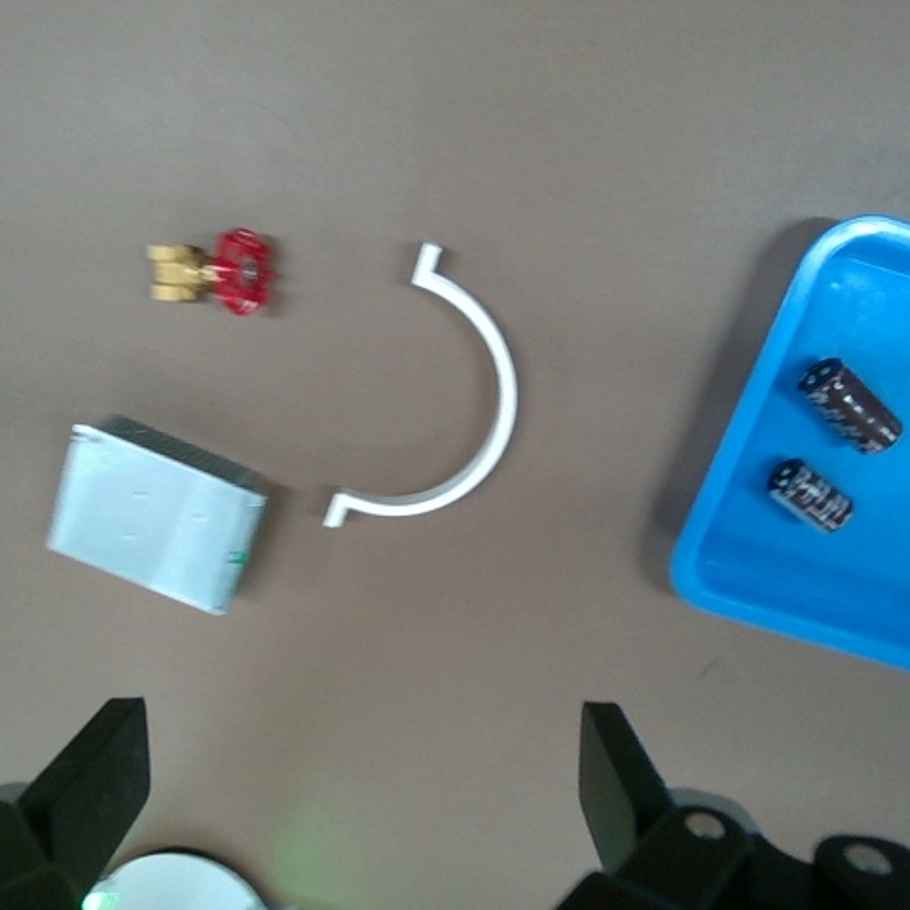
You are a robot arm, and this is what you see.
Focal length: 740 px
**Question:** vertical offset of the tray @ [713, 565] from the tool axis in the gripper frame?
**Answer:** down 4.0 cm

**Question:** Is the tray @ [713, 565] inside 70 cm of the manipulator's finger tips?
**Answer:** yes

